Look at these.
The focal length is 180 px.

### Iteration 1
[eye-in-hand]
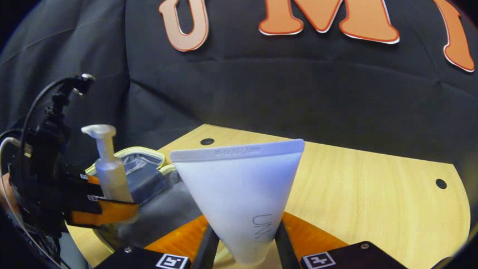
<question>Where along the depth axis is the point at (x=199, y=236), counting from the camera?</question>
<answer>10.1 centimetres</answer>

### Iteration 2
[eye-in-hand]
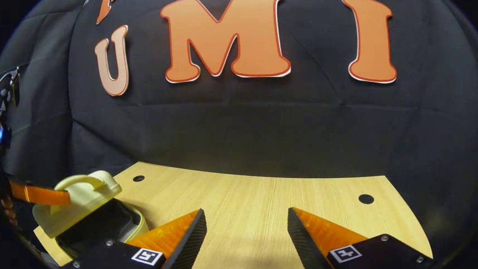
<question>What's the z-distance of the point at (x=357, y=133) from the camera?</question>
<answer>46.0 centimetres</answer>
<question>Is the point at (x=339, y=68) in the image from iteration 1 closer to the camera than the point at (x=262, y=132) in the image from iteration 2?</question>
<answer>yes</answer>
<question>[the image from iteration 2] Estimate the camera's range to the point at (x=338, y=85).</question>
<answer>41.1 centimetres</answer>
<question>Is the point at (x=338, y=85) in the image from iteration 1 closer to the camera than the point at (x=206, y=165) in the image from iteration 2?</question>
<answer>yes</answer>
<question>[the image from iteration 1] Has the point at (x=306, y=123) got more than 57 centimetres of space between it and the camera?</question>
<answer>no</answer>
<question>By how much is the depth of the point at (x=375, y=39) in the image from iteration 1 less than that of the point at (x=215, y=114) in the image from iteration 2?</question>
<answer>42.3 centimetres</answer>
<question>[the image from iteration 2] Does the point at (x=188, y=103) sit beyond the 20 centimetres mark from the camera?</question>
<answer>yes</answer>
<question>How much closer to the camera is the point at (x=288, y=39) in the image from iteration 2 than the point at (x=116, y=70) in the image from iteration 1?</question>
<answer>13.3 centimetres</answer>
